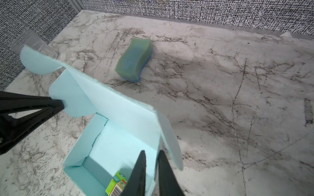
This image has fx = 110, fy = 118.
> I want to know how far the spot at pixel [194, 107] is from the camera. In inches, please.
Approx. 8.7 in
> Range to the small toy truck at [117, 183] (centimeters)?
Approx. 17.0 cm
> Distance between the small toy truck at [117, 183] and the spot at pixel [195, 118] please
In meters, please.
Approx. 0.166 m
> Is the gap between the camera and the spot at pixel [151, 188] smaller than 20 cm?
Yes
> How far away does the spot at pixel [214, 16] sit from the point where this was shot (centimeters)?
Approx. 30.6 cm
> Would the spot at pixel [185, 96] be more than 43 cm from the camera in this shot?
No
